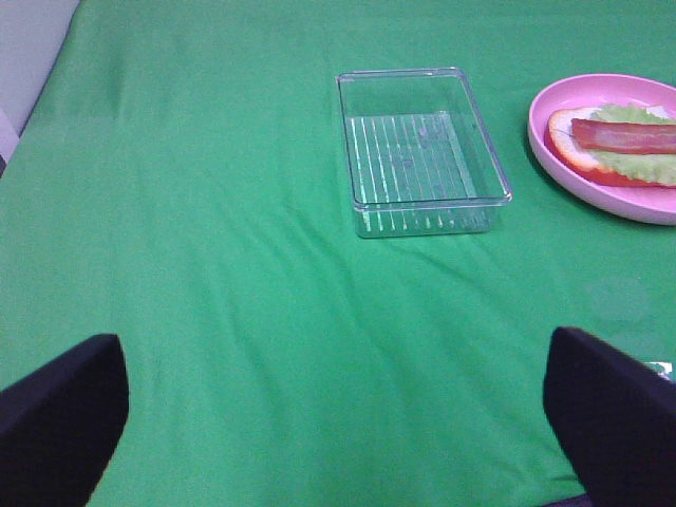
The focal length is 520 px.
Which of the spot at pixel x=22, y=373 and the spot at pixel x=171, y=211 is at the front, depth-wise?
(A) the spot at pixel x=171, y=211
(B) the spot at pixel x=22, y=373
B

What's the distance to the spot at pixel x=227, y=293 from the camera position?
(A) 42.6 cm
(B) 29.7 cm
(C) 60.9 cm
A

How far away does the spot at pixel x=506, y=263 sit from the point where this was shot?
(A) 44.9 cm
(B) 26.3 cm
A

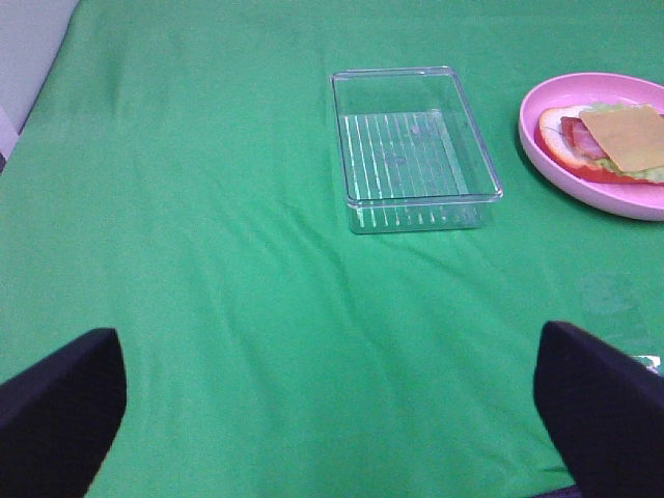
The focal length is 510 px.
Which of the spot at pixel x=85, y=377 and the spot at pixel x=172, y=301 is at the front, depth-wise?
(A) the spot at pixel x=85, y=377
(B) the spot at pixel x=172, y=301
A

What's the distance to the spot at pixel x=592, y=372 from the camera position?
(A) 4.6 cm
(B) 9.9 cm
B

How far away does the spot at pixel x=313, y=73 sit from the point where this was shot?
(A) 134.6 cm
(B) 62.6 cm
B

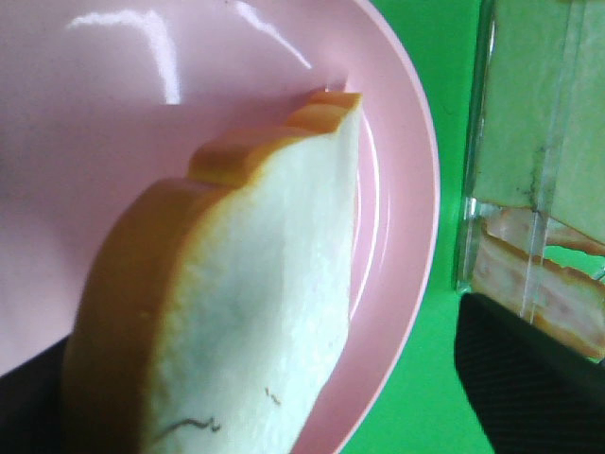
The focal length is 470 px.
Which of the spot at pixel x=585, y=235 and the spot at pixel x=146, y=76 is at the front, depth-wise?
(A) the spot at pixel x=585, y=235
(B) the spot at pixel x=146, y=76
B

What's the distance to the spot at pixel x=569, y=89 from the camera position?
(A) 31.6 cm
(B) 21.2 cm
B

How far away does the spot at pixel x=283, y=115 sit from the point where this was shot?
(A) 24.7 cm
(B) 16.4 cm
B

